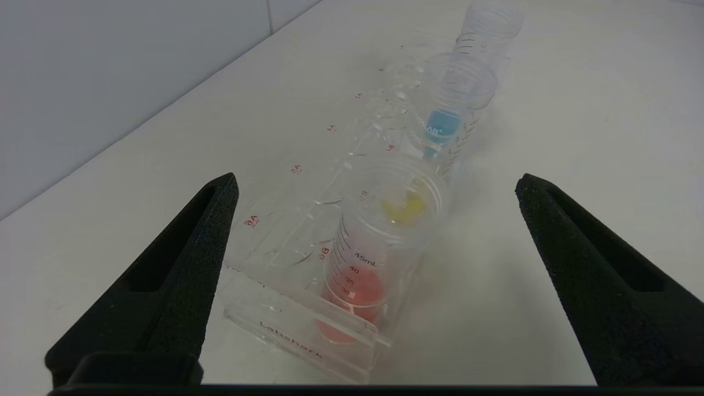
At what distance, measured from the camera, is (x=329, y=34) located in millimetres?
432

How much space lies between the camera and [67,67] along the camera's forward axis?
242mm

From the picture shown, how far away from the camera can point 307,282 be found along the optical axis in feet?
0.708

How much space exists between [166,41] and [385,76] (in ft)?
0.686

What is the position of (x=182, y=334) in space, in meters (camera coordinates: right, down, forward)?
(-0.037, 0.031, 0.079)

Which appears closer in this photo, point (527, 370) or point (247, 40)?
point (527, 370)

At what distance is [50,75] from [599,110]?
18.40 inches

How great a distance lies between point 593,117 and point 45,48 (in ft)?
1.482

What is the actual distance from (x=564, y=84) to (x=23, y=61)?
46.7 cm

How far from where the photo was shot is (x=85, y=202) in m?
0.251

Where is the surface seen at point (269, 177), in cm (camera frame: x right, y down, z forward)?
(-6.1, -1.4, 27.5)

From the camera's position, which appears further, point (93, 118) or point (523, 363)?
point (93, 118)

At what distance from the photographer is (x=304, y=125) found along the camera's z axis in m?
0.317

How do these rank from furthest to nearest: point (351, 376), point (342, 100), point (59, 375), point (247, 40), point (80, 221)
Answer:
point (247, 40) → point (342, 100) → point (80, 221) → point (351, 376) → point (59, 375)

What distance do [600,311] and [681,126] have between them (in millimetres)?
385

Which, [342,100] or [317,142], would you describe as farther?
[342,100]

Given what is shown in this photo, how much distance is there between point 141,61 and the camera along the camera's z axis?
0.290 m

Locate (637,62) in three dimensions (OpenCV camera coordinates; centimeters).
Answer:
(34.7, -16.0, 42.2)

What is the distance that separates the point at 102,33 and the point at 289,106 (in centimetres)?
15.1

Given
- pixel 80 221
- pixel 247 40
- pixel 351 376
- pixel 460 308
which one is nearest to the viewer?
pixel 351 376

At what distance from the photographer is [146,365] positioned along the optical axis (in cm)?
5.8

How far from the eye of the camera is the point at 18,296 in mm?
206

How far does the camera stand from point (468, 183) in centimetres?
28.0
